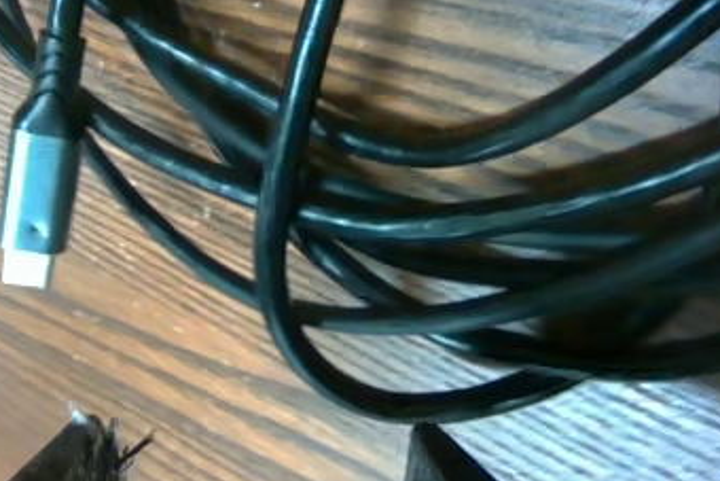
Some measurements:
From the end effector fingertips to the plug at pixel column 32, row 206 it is two inches.
